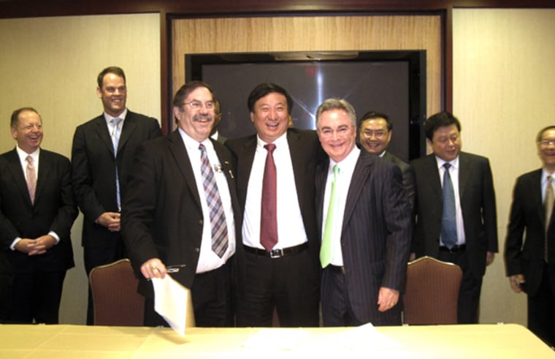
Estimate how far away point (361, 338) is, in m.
1.73
